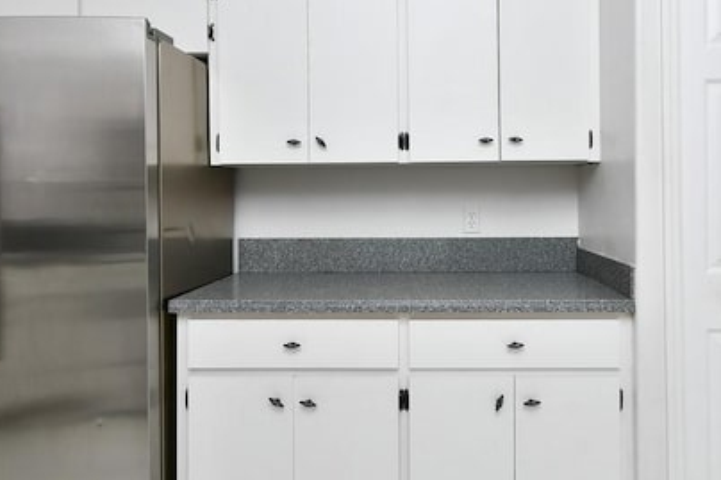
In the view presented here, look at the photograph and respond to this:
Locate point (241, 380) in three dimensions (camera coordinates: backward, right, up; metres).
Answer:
(-2.25, -0.36, -0.44)

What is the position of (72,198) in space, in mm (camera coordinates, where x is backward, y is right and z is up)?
(-2085, -823, 120)

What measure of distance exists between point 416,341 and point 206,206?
943mm

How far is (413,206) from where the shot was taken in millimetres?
2877

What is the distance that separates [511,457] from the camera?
217 cm

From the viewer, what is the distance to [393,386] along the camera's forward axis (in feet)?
7.24

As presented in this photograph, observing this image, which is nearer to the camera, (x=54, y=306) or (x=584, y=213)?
(x=54, y=306)

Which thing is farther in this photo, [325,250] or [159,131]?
[325,250]

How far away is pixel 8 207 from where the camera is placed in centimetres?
209

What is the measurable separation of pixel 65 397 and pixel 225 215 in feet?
3.12

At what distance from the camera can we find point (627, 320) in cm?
212

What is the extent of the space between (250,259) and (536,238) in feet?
3.85

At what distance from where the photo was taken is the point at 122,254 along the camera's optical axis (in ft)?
6.87

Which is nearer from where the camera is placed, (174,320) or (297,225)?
(174,320)

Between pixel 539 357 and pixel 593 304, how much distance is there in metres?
0.23

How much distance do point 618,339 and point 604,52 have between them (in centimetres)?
102

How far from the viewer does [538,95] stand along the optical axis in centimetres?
250

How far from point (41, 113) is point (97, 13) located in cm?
74

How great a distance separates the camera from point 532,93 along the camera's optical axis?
8.21 feet

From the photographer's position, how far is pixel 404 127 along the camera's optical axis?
8.41 ft

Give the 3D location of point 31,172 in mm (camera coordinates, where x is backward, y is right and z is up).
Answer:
(-2088, -939, 197)
